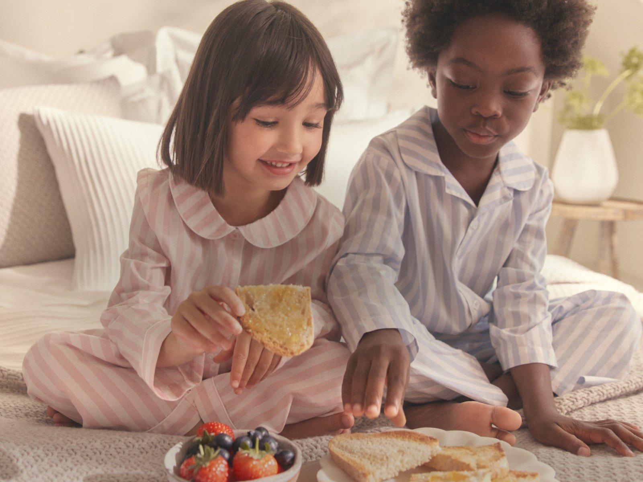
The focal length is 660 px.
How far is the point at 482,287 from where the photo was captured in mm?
1285

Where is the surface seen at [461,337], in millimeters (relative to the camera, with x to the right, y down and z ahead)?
(270, 186, 1278)

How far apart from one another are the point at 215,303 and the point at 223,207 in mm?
369

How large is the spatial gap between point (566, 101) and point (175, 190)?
1.96 m

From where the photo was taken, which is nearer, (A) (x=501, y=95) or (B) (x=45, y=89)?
(A) (x=501, y=95)

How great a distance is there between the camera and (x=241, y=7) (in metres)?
1.00

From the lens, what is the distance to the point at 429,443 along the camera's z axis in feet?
2.59

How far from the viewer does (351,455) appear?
76 cm

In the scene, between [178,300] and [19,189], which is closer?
[178,300]

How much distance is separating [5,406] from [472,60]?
92cm

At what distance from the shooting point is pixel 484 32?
111cm

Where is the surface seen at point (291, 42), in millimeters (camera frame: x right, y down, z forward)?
(-43, -292, 971)

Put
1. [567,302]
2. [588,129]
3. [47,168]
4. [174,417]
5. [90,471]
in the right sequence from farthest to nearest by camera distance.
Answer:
[588,129], [47,168], [567,302], [174,417], [90,471]

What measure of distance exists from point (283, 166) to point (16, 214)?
80cm

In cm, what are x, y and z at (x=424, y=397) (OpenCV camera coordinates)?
(17, 26, 110)

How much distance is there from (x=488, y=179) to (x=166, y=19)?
4.38 ft

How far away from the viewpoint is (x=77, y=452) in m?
0.80

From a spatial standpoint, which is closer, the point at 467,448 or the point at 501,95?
the point at 467,448

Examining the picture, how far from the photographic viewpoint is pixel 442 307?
1221mm

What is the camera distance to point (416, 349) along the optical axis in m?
1.02

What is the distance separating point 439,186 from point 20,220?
0.95 meters

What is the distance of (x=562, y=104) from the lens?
2.84 m

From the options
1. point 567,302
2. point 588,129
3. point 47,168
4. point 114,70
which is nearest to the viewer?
point 567,302
